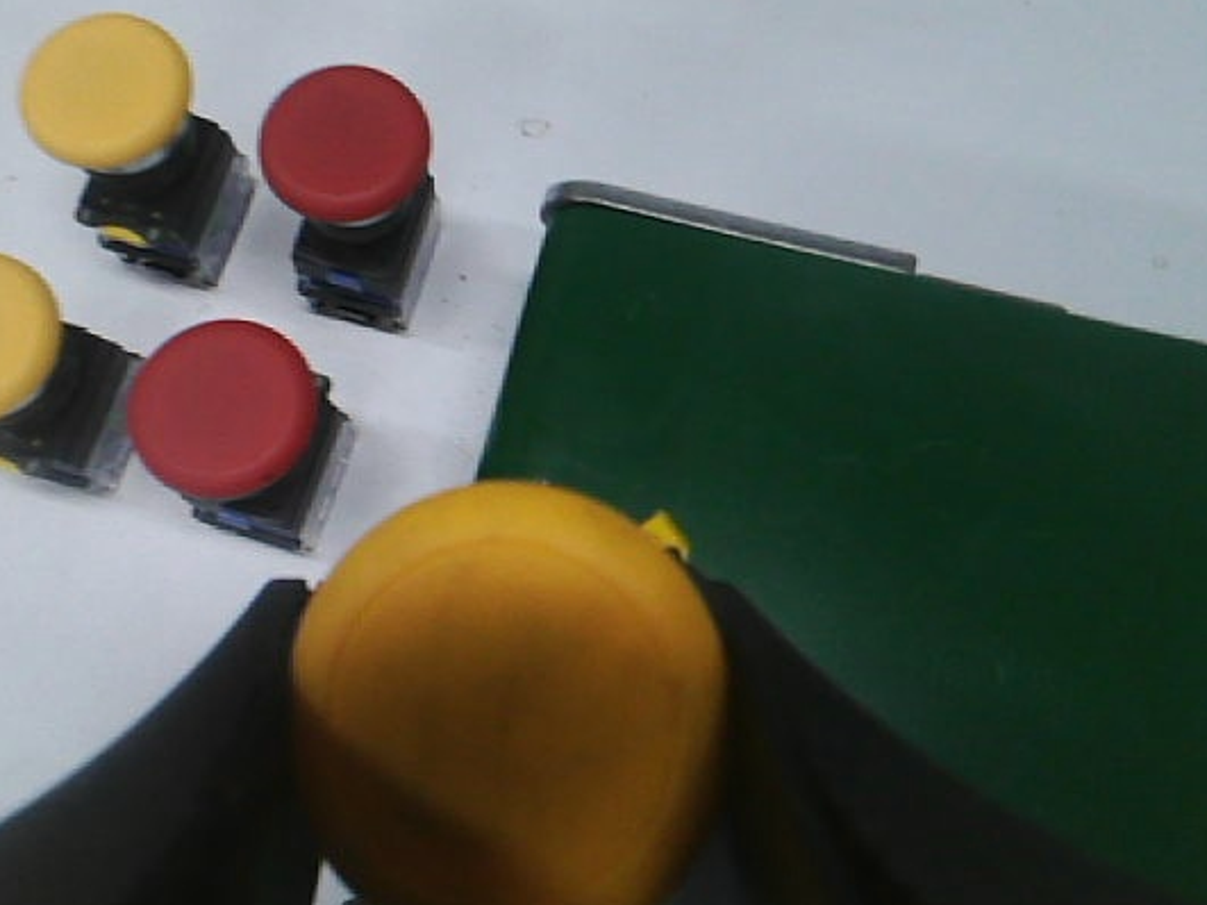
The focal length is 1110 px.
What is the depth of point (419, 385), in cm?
30.6
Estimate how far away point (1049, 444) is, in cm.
22.9
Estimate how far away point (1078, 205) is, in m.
0.320
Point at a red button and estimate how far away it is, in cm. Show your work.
Pixel: (346, 130)
Opposite edges: (260, 144), (430, 144)
Apparent size = 430 - 260 = 170 px
Real size ≈ 3.7 cm
Distance = focal length · real size / apparent size = 1110 · 3.7 / 170 = 24.2 cm
